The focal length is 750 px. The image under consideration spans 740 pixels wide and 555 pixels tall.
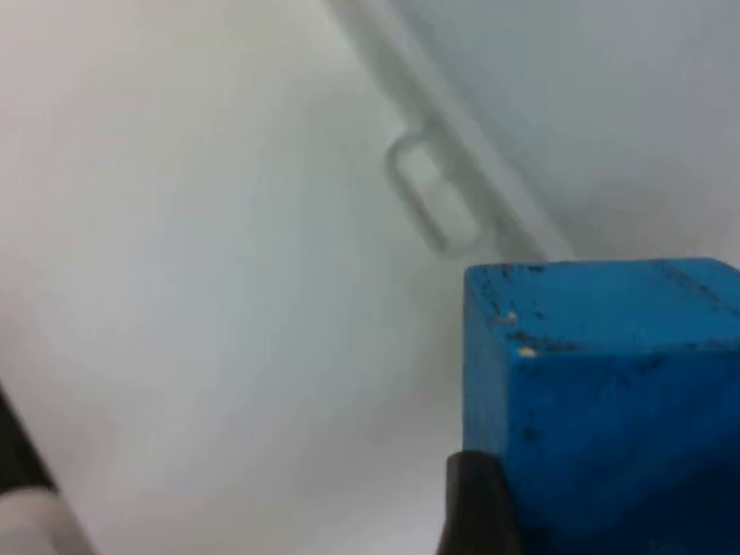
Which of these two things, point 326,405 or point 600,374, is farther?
point 326,405

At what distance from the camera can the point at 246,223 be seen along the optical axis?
0.403 m

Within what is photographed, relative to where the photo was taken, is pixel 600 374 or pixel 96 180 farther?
pixel 96 180

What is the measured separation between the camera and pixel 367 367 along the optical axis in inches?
14.75

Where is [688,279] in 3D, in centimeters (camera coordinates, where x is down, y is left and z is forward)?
(0.0, -5.7, 13.5)

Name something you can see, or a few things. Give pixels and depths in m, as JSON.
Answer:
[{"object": "block", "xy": [618, 395], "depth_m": 0.103}]

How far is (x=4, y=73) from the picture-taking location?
1.442ft

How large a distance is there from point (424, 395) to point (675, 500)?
0.864ft

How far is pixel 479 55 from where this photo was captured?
428 millimetres

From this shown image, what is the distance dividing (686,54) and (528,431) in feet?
1.238

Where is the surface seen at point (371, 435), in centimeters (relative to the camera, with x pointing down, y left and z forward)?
(7.7, -0.1, 36.4)

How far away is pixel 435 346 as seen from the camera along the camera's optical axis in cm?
37.6

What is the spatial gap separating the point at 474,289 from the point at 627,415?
4.1 centimetres

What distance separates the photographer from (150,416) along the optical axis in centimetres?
37.3

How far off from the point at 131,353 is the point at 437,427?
0.525 feet

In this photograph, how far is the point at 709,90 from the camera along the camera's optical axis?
41.3 cm

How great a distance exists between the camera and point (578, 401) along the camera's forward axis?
0.104 m

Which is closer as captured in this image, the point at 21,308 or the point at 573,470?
the point at 573,470
